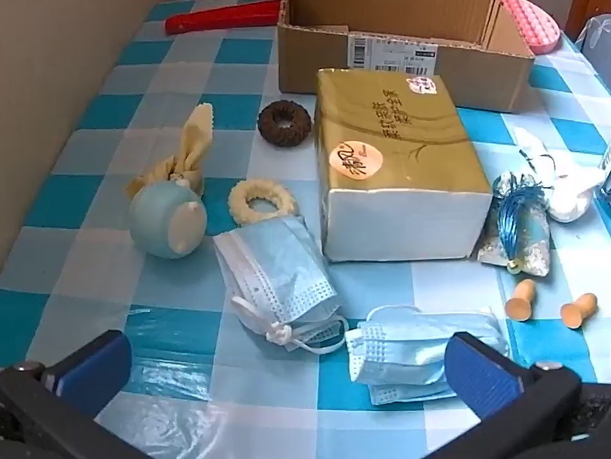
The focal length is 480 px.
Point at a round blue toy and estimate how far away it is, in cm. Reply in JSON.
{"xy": [166, 214], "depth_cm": 26.7}
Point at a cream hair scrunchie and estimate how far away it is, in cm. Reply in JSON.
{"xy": [256, 188], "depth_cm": 32.6}
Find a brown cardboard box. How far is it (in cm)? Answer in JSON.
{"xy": [410, 27], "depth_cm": 48.5}
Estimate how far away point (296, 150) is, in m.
0.369
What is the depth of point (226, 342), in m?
0.258
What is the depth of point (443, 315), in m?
0.237
